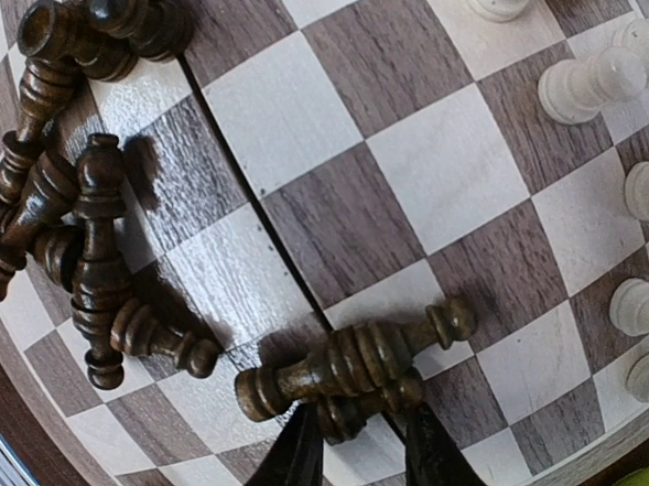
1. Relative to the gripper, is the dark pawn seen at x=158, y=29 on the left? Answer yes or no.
Yes
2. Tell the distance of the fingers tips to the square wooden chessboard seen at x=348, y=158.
2.7 inches
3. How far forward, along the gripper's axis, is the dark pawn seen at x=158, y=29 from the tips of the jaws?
0.7 inches
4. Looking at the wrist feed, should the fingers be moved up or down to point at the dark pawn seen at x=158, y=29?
Up
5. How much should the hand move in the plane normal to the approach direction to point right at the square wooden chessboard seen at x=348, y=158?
0.2 inches left and 2.6 inches up
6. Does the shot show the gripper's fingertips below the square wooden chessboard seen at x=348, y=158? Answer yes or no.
Yes
